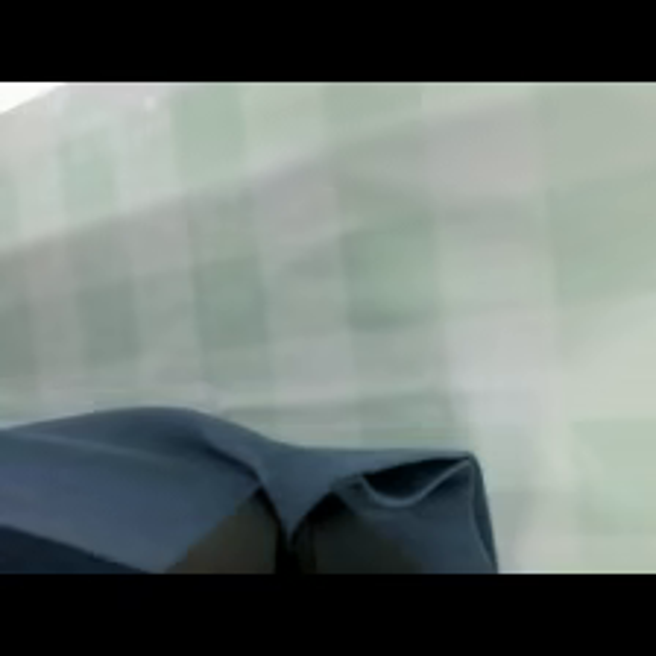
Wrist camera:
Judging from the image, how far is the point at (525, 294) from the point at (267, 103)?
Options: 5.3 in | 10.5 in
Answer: 5.3 in
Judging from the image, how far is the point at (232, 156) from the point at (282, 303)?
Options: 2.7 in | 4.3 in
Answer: 2.7 in
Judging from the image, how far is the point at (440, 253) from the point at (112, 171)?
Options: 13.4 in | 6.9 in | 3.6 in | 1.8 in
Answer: 6.9 in
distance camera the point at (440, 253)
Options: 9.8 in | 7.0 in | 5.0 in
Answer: 9.8 in
